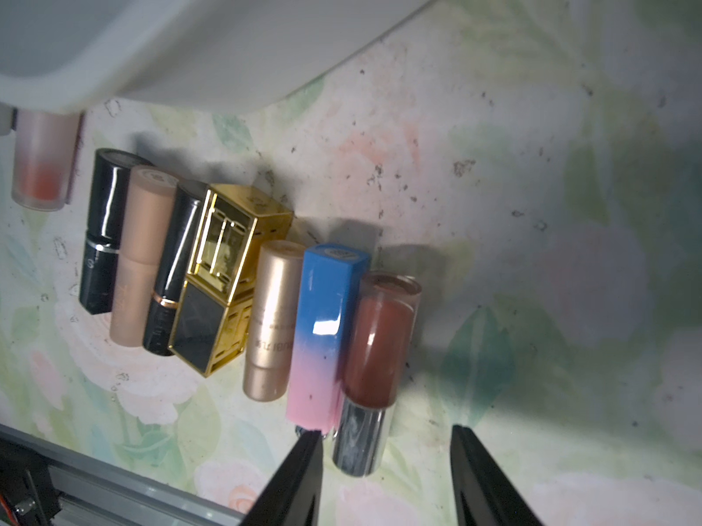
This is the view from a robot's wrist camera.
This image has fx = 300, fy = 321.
### How far from the camera would you say the surface at (412, 222) is?
(a) 10.9 cm
(b) 33.2 cm
(c) 19.0 cm
(a)

### Find the depth of the surface at (671, 419).
(a) 8.8 cm
(b) 12.4 cm
(c) 17.3 cm
(d) 24.3 cm
(a)

### camera to the surface at (616, 406) distance pls
(a) 9.4 cm
(b) 6.6 cm
(c) 13.5 cm
(a)

### Please report the distance between the lens and the surface at (329, 165).
(a) 17.7 cm
(b) 11.7 cm
(b)

### distance from the surface at (99, 180) to the surface at (329, 165)?
(a) 10.2 cm
(b) 1.4 cm
(c) 5.3 cm
(d) 2.7 cm
(a)

### From the surface at (195, 495), how far is the surface at (616, 406)?
(a) 38.5 cm
(b) 62.4 cm
(c) 23.7 cm
(c)

### Depth estimate for the surface at (195, 495), please.
(a) 42.8 cm
(b) 93.2 cm
(c) 19.6 cm
(c)

